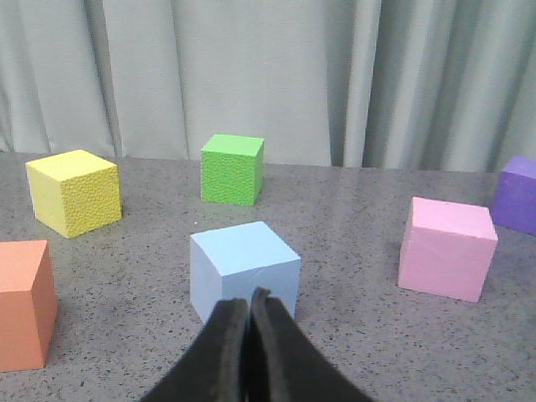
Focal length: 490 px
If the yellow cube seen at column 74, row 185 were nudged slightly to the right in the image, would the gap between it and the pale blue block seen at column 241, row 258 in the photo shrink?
Yes.
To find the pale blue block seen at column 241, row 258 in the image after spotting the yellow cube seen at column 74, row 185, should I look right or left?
Right.
